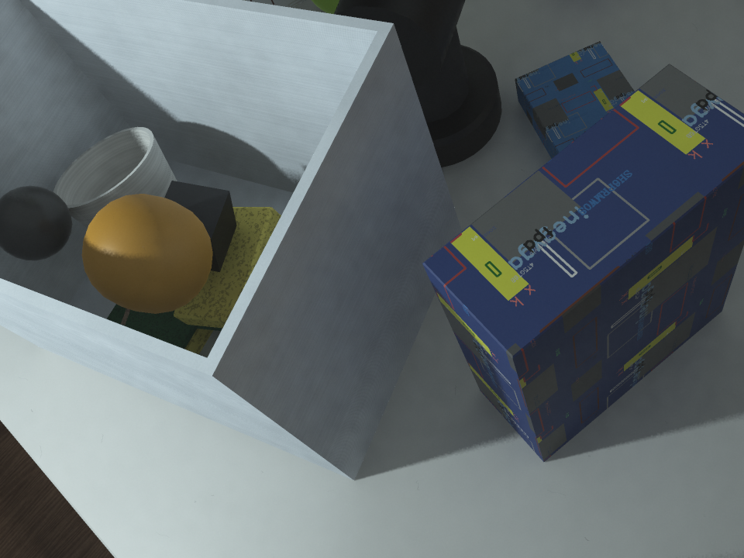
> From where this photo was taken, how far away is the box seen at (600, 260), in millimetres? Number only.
338
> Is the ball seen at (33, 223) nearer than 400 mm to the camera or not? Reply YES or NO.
NO.
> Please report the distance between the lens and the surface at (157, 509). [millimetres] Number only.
554
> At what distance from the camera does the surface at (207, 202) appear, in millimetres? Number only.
516
